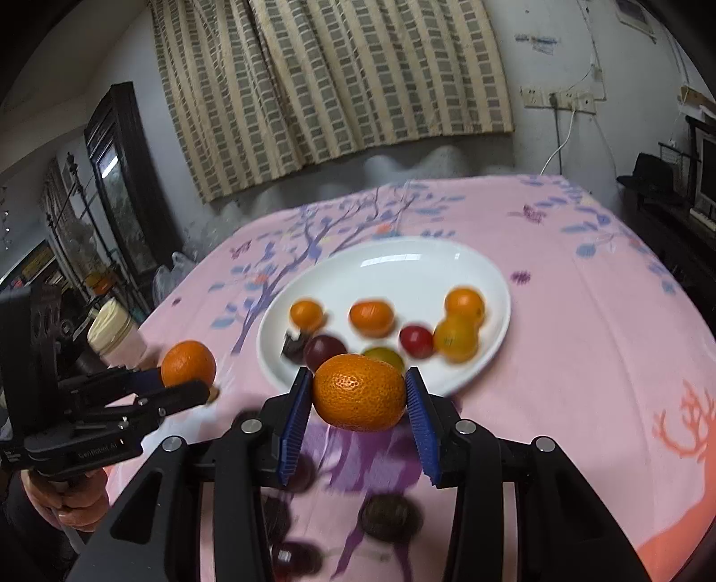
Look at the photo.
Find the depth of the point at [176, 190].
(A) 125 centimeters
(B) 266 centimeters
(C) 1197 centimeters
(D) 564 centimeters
(A) 125 centimeters
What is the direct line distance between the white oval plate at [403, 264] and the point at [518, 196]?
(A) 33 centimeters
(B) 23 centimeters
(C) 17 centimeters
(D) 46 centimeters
(A) 33 centimeters
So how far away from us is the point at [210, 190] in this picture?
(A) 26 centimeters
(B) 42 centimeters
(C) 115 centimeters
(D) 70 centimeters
(C) 115 centimeters
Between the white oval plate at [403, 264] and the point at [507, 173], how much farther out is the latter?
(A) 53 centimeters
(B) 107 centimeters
(A) 53 centimeters
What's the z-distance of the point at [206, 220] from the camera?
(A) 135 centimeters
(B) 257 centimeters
(A) 135 centimeters
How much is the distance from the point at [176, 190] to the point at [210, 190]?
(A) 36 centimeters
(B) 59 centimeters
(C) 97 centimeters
(A) 36 centimeters
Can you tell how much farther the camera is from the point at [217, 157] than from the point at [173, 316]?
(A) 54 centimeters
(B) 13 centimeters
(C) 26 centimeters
(A) 54 centimeters
